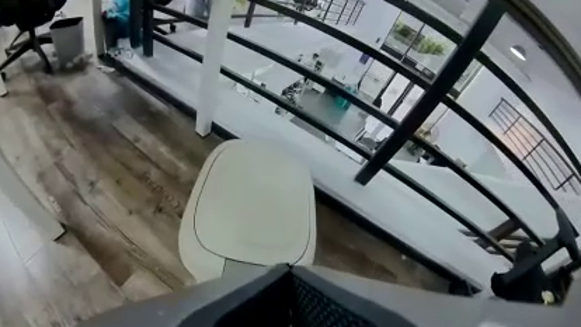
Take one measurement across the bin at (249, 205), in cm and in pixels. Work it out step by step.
Real size: about 23.0 cm
Opposite edges: (183, 212), (315, 205)
Apparent size = sqrt((315 - 183)^2 + (212 - 205)^2) = 132 px
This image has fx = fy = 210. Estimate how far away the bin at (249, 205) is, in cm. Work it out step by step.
Distance = focal length * real size / apparent size = 210 * 23.0 / 132 = 36.6 cm
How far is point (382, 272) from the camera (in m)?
0.781
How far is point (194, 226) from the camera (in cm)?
28.8
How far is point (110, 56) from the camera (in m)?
1.075
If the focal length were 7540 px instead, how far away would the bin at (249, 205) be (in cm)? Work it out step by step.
Distance = focal length * real size / apparent size = 7540 * 23.0 / 132 = 1313.8 cm
